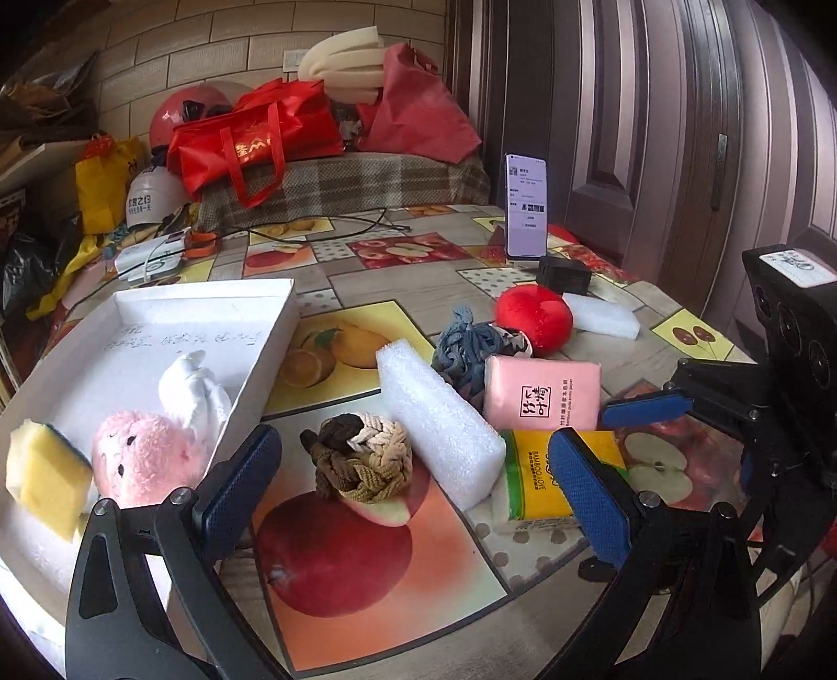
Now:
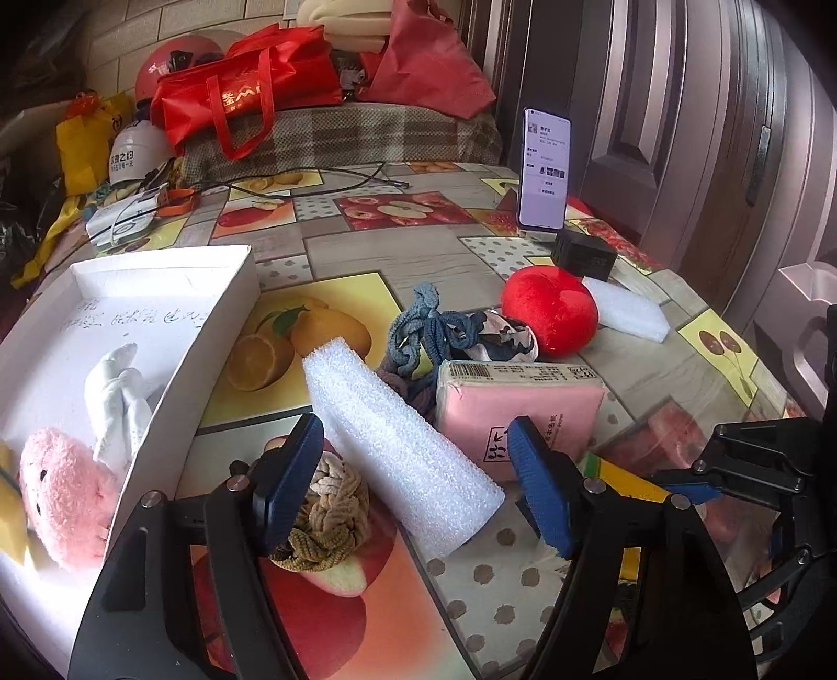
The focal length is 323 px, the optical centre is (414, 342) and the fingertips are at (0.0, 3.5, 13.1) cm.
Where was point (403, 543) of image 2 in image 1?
[436, 483]
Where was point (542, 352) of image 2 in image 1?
[534, 350]
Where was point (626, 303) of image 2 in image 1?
[601, 310]
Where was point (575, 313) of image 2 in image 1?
[553, 317]
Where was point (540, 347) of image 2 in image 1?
[532, 346]
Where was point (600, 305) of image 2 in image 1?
[576, 312]
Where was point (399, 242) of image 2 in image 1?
[409, 277]
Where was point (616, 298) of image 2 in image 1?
[591, 307]
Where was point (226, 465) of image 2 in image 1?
[296, 435]
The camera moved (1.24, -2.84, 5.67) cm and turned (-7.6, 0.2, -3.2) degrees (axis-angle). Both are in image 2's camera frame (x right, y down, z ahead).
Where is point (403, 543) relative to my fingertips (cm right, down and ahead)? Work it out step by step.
Match in image 1: (436, 483)
Lens distortion: too large to triangulate
Estimated depth ≈ 11.6 cm
Right of the camera ≈ -0.5 cm
Down from the camera ≈ 8.4 cm
Offset = (right, down, depth) − fingertips = (-0.5, 8.4, 11.6) − (0.0, 3.5, 13.1) = (-0.5, 4.9, -1.5) cm
Would closing now pinch that exact spot? no
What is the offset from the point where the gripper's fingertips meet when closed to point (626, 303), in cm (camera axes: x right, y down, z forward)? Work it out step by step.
Match in image 1: (601, 310)
Lens distortion: too large to triangulate
Estimated depth ≈ 24.1 cm
Right of the camera ≈ 18.9 cm
Down from the camera ≈ -3.5 cm
Offset = (right, down, depth) − fingertips = (18.9, -3.5, 24.1) − (0.0, 3.5, 13.1) = (18.9, -7.0, 11.0) cm
Would closing now pinch that exact spot? no
